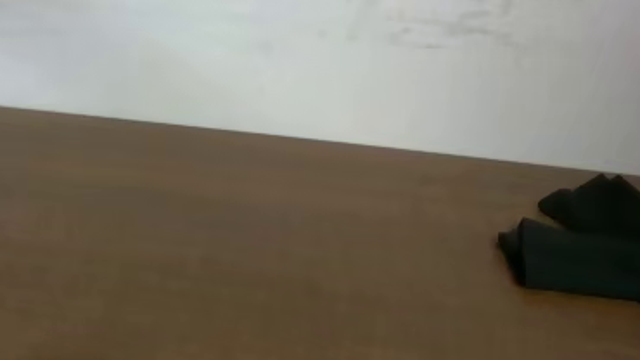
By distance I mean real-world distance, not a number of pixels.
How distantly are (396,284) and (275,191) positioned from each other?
0.156m

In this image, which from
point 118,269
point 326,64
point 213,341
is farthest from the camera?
point 326,64

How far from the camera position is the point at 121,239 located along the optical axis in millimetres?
420

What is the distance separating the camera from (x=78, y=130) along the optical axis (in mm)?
588

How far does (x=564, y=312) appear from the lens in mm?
411

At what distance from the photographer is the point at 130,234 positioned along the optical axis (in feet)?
1.399

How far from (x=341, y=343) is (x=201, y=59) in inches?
14.53

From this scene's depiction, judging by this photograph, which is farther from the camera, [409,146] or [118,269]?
[409,146]

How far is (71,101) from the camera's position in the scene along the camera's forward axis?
0.624 metres

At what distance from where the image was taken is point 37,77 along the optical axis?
61.2 centimetres

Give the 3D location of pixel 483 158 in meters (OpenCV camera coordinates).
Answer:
(0.174, -0.023, 0.637)

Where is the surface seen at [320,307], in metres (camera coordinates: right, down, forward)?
(-0.001, 0.086, 0.381)

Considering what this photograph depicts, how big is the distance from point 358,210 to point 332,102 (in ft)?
0.531

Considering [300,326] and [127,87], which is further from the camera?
[127,87]

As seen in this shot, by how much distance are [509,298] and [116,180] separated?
0.341m

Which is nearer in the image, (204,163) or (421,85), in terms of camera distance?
(204,163)

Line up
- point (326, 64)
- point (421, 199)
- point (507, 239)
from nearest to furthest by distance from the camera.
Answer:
1. point (507, 239)
2. point (421, 199)
3. point (326, 64)

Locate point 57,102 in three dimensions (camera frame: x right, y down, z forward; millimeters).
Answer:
(-307, -91, 625)

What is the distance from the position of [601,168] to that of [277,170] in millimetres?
355

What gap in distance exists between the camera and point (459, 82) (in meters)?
0.609

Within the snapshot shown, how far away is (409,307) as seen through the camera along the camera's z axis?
0.394m

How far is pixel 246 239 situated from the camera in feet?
1.451

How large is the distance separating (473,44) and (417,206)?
18.7 centimetres
